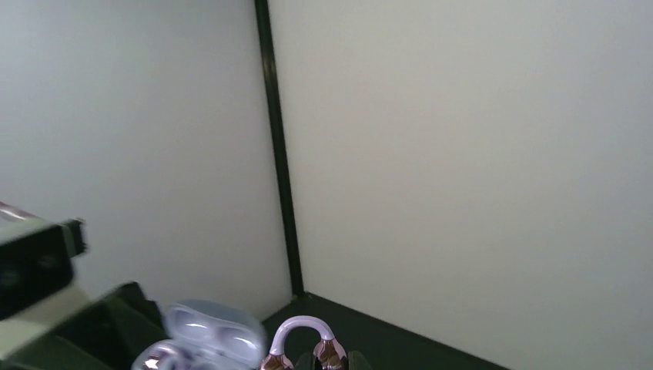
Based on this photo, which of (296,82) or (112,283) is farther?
(296,82)

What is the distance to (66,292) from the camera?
197mm

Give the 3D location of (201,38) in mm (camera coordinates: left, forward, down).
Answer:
(291, 795, -355)

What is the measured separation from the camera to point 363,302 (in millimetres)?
920

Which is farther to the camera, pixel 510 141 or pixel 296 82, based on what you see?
pixel 296 82

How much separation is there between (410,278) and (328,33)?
615 millimetres

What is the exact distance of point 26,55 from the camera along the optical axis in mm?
563

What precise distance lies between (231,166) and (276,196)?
0.185 metres

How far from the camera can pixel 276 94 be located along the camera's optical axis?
94.5 centimetres

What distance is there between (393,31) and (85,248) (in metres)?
0.658

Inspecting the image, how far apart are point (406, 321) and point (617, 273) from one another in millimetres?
450

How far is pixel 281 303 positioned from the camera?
3.458 feet

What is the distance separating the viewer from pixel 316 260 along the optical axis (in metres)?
1.004

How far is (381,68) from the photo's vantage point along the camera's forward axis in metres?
0.716

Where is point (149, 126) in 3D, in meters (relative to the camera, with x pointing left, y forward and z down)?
(0.377, 0.720, -0.131)

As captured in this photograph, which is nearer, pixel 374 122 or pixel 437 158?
pixel 437 158

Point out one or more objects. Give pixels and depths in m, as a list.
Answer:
- black corner post [277, 154]: 0.984 m

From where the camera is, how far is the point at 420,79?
666mm
